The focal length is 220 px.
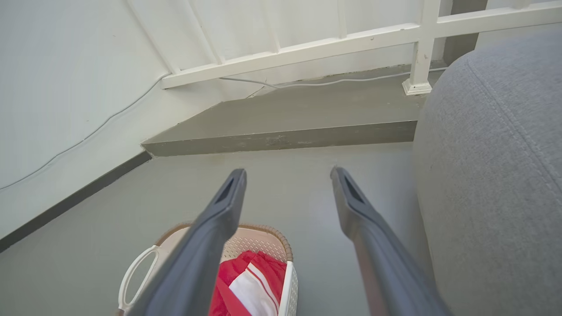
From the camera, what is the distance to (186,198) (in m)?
0.678

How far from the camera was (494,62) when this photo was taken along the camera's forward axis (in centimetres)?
23.0

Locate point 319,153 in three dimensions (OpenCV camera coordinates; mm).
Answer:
(118, -12, 654)

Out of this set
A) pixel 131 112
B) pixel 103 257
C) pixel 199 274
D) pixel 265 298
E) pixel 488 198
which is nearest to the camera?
pixel 199 274

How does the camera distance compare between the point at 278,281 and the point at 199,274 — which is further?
the point at 278,281

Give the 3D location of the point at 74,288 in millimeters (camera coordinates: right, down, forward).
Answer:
(-561, 354, 545)

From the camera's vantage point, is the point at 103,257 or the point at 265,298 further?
the point at 103,257

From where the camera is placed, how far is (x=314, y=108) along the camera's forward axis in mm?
703

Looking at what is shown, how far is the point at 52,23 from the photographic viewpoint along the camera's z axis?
0.554m

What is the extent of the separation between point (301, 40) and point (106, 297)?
997 millimetres

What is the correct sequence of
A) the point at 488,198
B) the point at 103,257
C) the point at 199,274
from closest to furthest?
the point at 199,274, the point at 488,198, the point at 103,257

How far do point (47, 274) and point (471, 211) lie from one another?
1024 millimetres

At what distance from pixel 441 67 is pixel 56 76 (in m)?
1.214

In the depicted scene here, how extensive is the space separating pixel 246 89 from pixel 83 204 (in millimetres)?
794

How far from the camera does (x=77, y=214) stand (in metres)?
0.770

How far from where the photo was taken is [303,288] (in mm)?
408

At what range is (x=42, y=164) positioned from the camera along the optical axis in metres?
0.700

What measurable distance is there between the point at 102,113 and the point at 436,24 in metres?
1.042

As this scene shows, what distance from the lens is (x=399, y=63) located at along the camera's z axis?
0.751 m

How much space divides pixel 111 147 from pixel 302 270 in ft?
2.723

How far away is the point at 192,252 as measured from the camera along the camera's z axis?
0.065 m

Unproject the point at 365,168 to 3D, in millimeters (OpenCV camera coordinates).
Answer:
(225, 30, 567)
